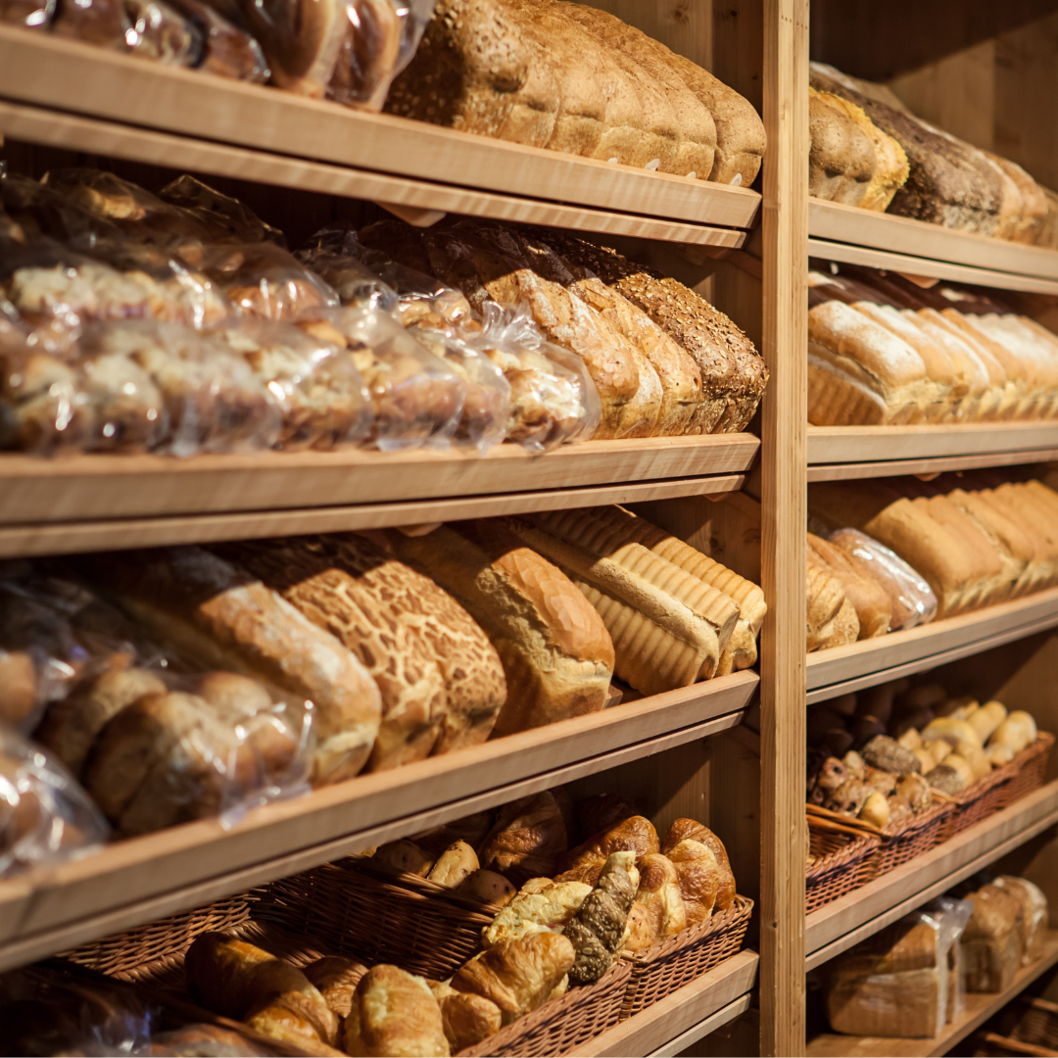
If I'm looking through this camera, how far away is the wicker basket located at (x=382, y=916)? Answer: 1.66 meters.
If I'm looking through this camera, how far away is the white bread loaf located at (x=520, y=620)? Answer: 1.57 meters.
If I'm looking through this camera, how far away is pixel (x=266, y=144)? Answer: 1.28 meters.
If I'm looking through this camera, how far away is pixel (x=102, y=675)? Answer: 1.27 meters.
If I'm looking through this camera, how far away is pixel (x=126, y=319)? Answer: 1.26 meters.
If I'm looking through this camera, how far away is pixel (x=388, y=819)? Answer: 1.38 meters.
